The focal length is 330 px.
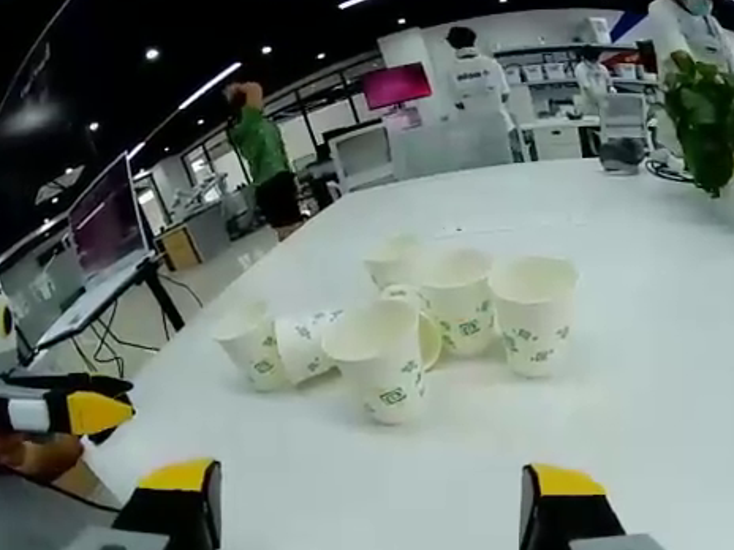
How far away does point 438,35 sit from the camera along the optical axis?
3.430 meters

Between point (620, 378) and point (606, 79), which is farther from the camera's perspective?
point (606, 79)

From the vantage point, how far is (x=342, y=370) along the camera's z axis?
0.225 metres

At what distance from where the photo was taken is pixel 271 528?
0.603 ft

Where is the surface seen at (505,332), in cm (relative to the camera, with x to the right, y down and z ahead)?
(10.7, 4.3, 23.8)

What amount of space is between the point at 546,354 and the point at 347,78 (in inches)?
196.18

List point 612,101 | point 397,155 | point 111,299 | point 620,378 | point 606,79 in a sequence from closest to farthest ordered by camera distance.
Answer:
point 620,378
point 111,299
point 397,155
point 612,101
point 606,79

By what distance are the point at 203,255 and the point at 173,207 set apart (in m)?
1.090

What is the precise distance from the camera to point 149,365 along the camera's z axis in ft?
1.604

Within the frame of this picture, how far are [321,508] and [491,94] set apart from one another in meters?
2.297

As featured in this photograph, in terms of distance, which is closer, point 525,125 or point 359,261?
point 359,261

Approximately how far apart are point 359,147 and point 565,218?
1.706m

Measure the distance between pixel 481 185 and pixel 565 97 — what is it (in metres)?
3.899

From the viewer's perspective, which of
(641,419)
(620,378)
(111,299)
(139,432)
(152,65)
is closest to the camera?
(641,419)

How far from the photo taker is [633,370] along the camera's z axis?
7.93 inches

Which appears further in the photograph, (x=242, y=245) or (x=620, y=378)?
(x=242, y=245)

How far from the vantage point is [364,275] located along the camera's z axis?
52.5 cm

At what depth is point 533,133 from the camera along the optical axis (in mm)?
2237

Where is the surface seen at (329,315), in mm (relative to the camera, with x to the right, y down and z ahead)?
(-36, 39, 319)

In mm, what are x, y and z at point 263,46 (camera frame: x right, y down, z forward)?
(-1254, -2831, 3207)

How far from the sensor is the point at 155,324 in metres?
2.687

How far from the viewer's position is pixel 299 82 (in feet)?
14.167

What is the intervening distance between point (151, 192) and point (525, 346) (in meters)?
5.771
